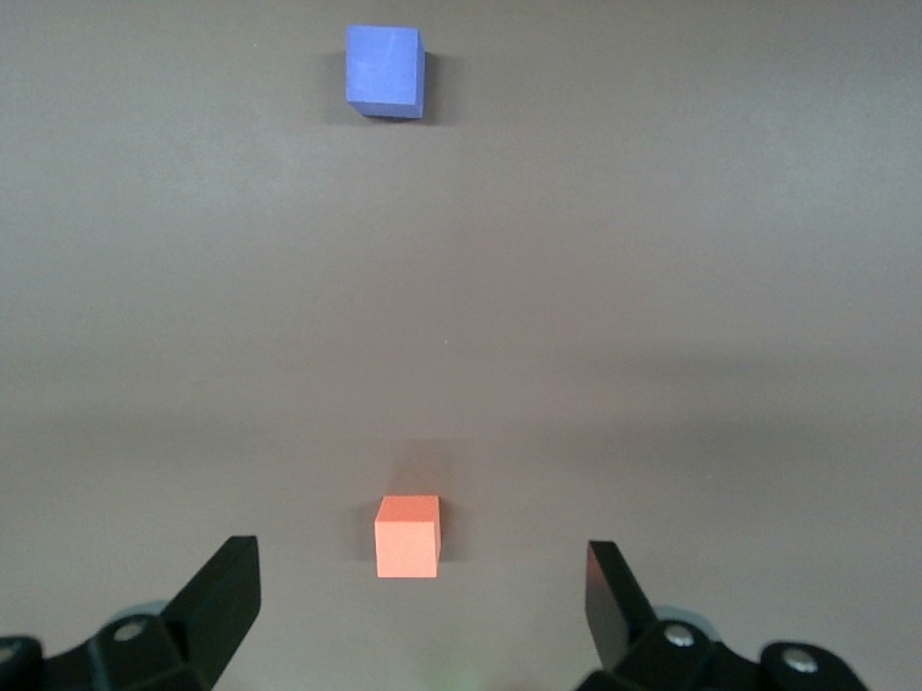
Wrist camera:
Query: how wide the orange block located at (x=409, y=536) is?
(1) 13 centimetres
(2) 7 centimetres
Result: 2
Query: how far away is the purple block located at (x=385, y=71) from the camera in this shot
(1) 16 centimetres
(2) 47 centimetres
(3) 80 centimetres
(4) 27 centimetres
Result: 2
